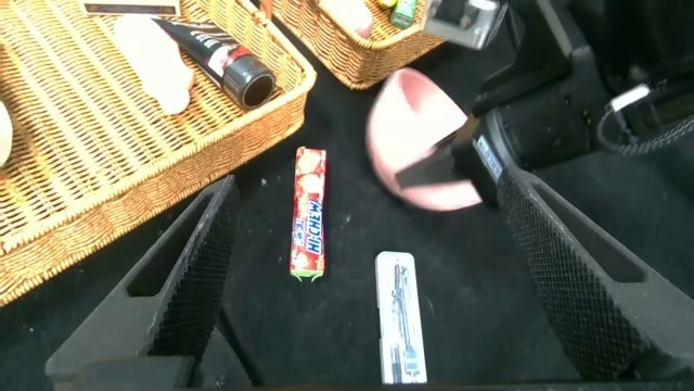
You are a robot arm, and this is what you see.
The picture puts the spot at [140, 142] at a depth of 33 centimeters.
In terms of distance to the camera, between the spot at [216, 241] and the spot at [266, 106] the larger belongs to the spot at [266, 106].
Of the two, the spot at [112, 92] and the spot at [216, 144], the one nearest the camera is the spot at [216, 144].
